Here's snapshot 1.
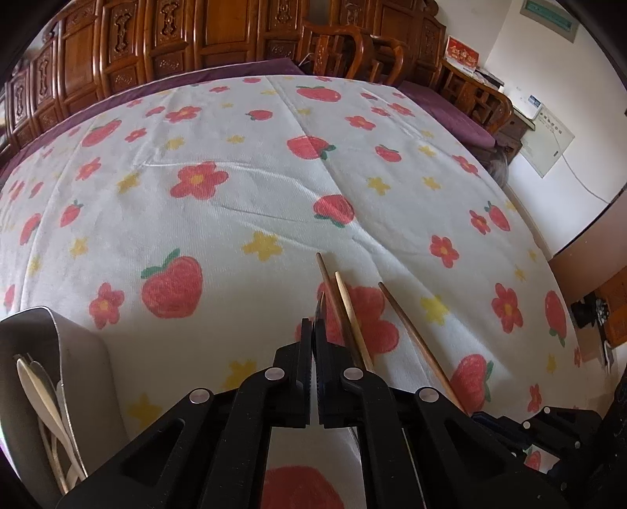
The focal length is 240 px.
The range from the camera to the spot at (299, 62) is 72.3 centimetres.
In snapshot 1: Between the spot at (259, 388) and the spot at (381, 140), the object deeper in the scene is the spot at (381, 140).
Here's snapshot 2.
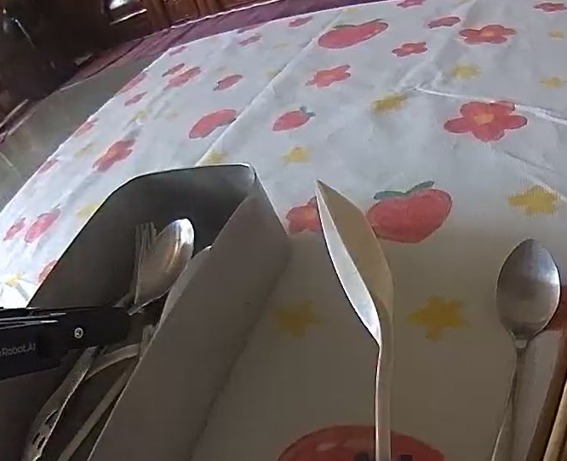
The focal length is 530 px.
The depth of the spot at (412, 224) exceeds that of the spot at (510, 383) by 9.4 centimetres.
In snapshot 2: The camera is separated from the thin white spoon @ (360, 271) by 15.1 centimetres.
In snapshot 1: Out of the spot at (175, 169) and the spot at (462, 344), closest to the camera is the spot at (462, 344).
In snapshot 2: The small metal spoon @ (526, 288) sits 21.1 centimetres from the camera.
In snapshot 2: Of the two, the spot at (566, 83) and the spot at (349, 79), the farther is the spot at (349, 79).
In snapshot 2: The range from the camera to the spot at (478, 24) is 48.5 centimetres.
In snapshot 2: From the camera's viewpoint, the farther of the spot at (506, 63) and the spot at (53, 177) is the spot at (53, 177).
